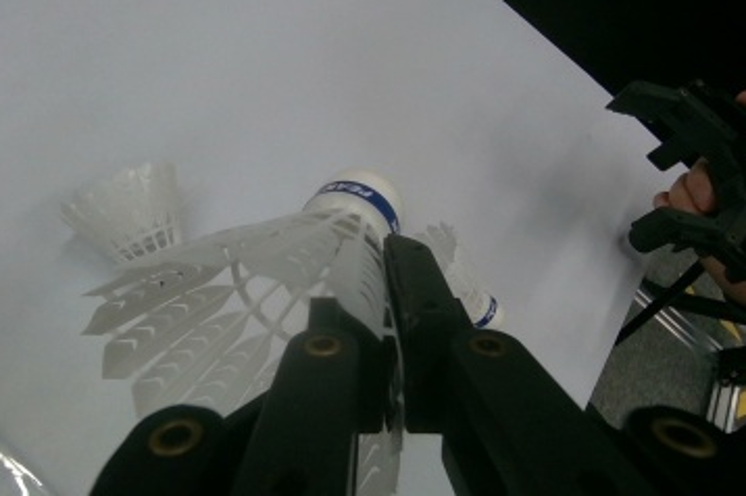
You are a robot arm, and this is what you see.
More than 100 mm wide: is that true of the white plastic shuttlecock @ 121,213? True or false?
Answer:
False.
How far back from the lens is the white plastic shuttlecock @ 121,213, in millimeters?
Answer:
Around 225 mm.
